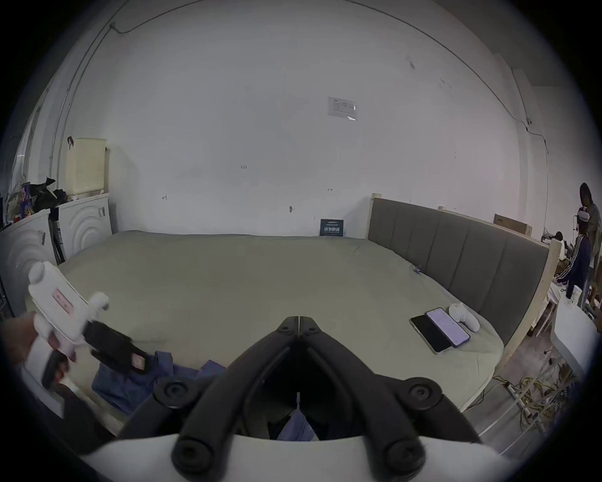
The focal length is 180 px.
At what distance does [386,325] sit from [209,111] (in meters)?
1.545

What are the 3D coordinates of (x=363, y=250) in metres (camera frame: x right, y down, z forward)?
(0.350, 0.052, 0.962)

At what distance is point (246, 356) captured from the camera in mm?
66

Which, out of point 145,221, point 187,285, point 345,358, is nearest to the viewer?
point 345,358

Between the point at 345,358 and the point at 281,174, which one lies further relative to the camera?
the point at 281,174

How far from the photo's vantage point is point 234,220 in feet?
3.901

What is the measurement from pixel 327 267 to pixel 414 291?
0.371 m

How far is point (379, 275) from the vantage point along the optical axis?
68.1 cm

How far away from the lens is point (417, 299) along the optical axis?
0.507 metres

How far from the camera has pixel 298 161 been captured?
3.734ft

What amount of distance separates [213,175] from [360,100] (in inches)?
48.64

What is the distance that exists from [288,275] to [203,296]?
320 mm

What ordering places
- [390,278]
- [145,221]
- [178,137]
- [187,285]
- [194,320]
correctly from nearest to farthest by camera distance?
[194,320] < [187,285] < [390,278] < [178,137] < [145,221]

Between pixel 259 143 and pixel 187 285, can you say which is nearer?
pixel 187 285

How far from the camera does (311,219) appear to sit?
1264 millimetres

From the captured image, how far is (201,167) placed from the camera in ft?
3.462

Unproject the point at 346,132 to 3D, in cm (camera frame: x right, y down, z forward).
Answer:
(32.8, -78.6, 111.2)

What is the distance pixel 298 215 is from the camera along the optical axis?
4.082ft

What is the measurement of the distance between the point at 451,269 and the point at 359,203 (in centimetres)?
87.0

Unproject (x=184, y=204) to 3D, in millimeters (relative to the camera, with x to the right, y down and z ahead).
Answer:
(-851, -267, 1105)

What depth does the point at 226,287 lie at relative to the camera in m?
0.559

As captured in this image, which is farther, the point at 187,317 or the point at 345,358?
the point at 187,317

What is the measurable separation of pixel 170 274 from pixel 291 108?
1233 millimetres
